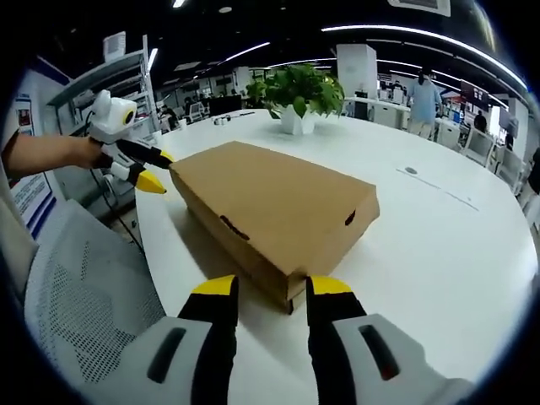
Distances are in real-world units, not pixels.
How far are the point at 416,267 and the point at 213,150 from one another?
38.0 cm

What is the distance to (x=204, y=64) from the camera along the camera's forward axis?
187.86 inches

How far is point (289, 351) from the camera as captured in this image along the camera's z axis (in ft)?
0.422

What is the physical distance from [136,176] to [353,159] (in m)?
0.503

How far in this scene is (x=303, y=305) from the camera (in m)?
0.171

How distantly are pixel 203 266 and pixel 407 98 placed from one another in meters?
5.625

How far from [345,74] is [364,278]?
230.31 inches

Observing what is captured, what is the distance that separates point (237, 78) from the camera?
5.380 meters

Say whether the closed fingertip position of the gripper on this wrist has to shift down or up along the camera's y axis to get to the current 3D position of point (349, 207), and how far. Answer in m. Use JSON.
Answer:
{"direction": "up", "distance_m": 0.048}

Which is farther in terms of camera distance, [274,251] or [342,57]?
[342,57]

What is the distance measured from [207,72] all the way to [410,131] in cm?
683.0

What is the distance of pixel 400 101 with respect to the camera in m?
3.345

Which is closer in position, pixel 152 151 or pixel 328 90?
pixel 152 151

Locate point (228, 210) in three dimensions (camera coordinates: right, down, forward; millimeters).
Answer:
(-40, 10, 161)

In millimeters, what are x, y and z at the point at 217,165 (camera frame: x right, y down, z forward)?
(-77, -48, 243)

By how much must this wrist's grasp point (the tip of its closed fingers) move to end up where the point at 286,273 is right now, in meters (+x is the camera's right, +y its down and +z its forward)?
(-0.002, -0.008, -0.022)

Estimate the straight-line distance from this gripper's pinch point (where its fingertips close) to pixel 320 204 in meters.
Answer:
0.066

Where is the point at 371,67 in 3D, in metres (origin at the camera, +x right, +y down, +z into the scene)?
(2.975, -3.923, 3.521)

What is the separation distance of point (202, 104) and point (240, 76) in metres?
2.225

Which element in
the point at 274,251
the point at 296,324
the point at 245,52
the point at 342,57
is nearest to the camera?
the point at 274,251

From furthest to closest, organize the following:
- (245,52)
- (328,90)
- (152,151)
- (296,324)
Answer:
(245,52), (328,90), (152,151), (296,324)

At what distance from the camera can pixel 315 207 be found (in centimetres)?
15.2

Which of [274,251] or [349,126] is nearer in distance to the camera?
[274,251]

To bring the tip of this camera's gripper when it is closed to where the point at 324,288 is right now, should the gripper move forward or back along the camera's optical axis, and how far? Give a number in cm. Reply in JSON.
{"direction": "back", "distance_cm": 4.0}

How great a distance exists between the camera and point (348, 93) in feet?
14.108

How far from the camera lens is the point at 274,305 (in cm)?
17.5

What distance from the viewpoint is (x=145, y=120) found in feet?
5.113
